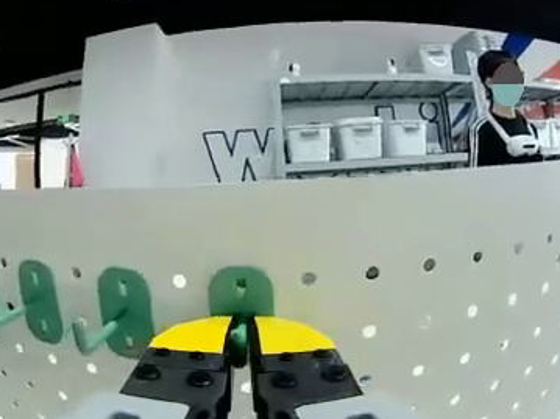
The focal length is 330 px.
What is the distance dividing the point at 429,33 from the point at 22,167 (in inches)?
180.19

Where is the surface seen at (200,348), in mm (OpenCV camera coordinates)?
(-21, 40, 86)

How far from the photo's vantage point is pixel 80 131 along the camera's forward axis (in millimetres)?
2362

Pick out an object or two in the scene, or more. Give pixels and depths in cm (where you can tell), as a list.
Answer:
- green hook (241, 290): 12.8 cm
- person (499, 114)
- pegboard (421, 278): 12.9 cm

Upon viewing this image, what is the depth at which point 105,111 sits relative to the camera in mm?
2374

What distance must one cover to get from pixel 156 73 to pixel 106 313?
271.3 cm

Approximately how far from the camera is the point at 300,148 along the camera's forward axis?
2052mm

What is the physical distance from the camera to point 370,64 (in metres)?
2.515

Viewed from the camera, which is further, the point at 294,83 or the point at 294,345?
the point at 294,83

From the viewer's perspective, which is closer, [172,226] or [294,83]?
[172,226]

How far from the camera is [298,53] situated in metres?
2.509

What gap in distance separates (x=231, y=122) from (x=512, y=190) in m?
2.581

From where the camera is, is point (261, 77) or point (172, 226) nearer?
point (172, 226)

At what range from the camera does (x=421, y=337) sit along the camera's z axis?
0.431 ft

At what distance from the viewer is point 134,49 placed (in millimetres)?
2373

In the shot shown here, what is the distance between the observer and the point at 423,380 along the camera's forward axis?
13.3cm

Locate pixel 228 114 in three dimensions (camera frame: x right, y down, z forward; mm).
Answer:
(-408, -764, 2558)

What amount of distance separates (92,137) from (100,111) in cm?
23.6
